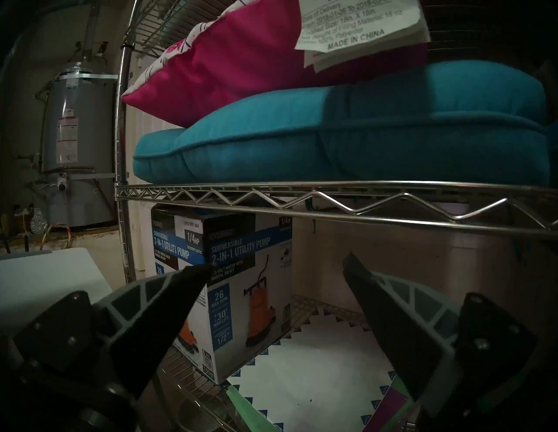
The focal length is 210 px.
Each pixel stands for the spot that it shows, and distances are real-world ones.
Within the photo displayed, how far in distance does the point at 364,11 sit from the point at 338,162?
0.286 ft

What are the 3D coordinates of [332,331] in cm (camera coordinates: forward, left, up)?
(44.7, -12.5, -27.1)

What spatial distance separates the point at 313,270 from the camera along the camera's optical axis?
71.7 centimetres

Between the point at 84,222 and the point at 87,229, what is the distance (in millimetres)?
68

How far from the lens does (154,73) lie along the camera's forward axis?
27.4 cm

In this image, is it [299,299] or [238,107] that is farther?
[299,299]

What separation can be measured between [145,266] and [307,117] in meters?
2.01

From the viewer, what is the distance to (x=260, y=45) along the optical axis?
182 millimetres

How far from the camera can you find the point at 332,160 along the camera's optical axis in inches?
5.74

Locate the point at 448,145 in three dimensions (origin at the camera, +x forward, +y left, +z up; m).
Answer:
(0.098, -0.090, 0.034)

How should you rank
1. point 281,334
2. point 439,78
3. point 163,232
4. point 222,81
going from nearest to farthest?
point 439,78, point 222,81, point 163,232, point 281,334

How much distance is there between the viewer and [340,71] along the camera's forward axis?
16.9cm

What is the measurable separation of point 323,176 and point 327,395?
1.182 ft

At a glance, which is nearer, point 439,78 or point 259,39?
point 439,78

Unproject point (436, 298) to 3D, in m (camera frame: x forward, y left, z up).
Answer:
(0.064, -0.055, -0.030)

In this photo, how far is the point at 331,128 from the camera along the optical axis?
13.3cm

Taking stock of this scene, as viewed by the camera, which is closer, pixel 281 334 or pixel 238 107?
pixel 238 107

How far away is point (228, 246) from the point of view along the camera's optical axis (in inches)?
13.84

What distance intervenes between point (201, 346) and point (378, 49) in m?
0.47

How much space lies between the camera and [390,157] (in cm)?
12.0

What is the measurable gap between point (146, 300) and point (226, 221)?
0.891 feet

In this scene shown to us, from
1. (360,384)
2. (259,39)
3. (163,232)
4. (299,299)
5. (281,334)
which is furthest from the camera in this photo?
(299,299)

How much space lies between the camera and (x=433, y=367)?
0.158ft
